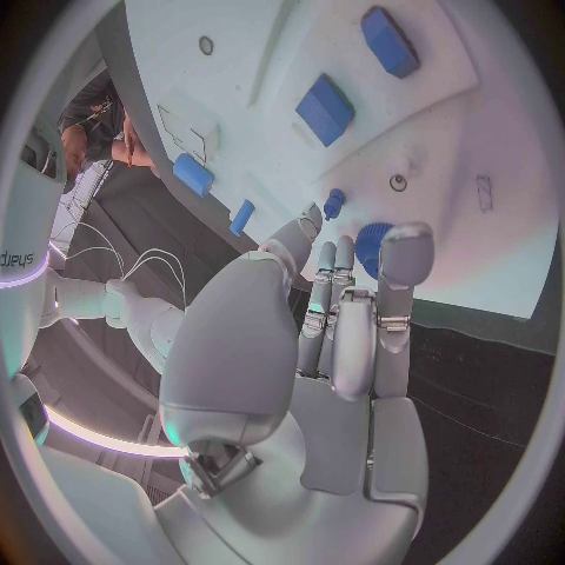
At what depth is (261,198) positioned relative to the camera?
0.186 metres

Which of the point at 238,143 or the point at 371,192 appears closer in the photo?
the point at 371,192

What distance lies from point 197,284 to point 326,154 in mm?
1231

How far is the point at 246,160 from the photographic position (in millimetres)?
148

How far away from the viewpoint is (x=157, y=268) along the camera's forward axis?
954 mm

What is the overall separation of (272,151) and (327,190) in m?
0.054

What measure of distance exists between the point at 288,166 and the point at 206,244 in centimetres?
123.2

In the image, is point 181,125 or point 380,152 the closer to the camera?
point 380,152

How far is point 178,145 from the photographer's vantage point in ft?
0.527

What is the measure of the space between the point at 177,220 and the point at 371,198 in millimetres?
1409

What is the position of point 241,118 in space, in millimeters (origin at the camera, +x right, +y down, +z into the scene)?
(-36, -110, 103)

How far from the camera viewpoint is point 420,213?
76mm

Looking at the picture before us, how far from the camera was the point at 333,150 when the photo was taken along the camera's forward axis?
8.4 centimetres

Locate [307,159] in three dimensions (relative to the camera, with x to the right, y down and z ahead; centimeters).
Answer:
(1.6, -7.3, 10.3)

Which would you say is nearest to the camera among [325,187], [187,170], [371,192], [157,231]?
[371,192]

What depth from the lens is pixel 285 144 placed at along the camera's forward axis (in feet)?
0.337

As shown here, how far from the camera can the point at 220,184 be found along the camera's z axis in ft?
0.752

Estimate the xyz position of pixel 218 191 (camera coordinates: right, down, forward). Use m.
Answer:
(-0.122, -0.135, 0.258)

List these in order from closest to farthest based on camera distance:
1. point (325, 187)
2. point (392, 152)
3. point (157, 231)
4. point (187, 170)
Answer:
point (392, 152)
point (325, 187)
point (187, 170)
point (157, 231)

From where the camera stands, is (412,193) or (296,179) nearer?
(412,193)

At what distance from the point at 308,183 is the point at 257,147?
0.181ft

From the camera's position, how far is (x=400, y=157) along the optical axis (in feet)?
0.202

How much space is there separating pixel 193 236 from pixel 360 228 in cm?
131.1
